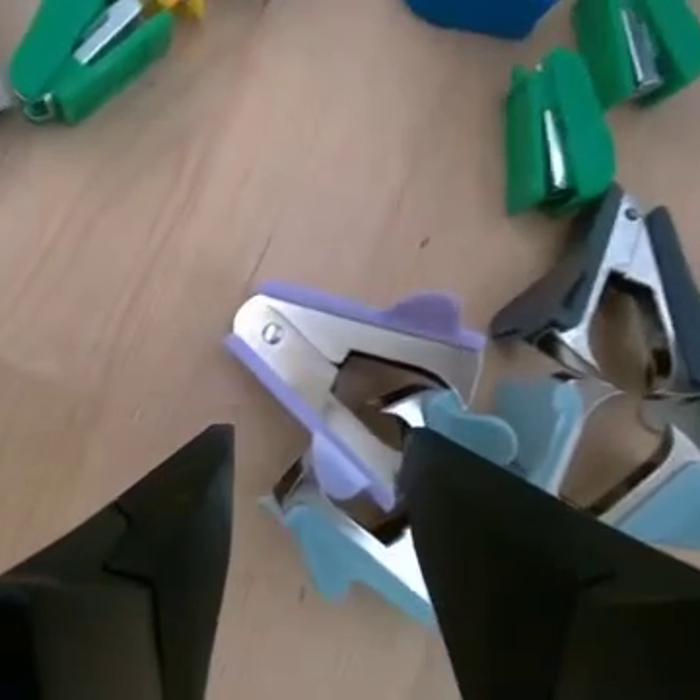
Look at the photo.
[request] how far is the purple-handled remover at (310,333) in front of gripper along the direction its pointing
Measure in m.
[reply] 0.035
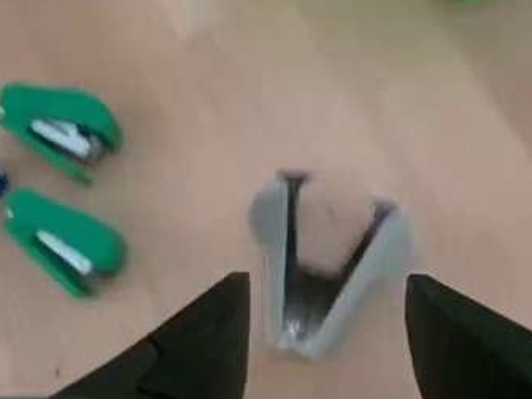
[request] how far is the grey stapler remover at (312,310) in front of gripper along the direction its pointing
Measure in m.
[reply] 0.049
